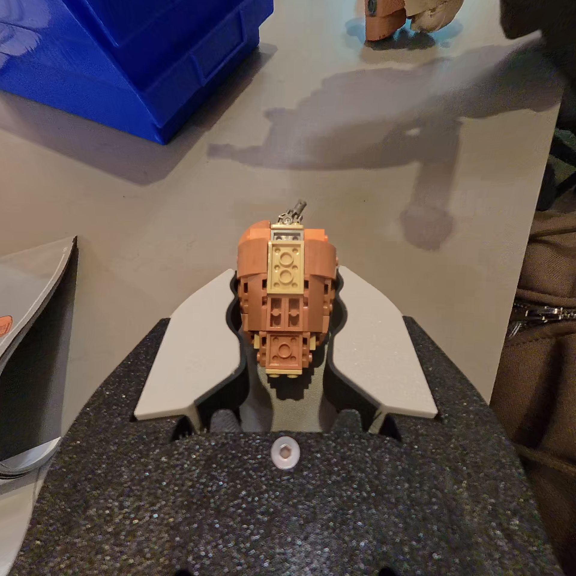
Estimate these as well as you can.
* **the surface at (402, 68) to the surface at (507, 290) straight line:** 251 mm
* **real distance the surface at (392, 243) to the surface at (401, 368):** 125 mm
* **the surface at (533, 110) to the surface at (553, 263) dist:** 162 mm
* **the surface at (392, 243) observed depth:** 175 mm
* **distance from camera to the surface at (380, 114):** 228 mm
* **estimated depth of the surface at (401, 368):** 72 mm
